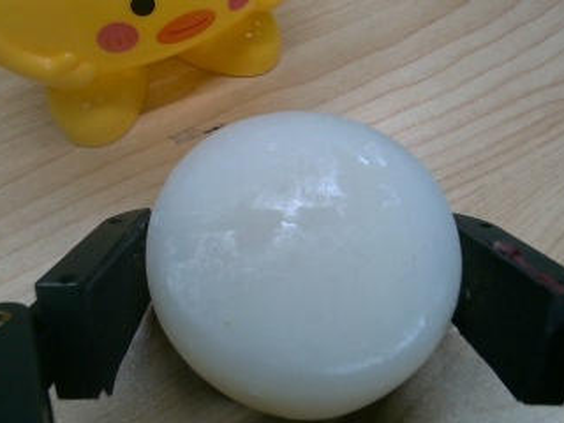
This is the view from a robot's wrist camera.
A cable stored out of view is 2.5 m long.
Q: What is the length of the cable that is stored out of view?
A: The cable is 2.5 m long.
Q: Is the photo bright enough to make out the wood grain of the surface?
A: Yes, the lighting is bright enough for the wood grain to be seen.
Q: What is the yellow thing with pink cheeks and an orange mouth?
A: A yellow character figure
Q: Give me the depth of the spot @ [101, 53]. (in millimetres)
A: 96 mm
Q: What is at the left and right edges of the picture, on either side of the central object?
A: Those are the dark jaws of the gripper.
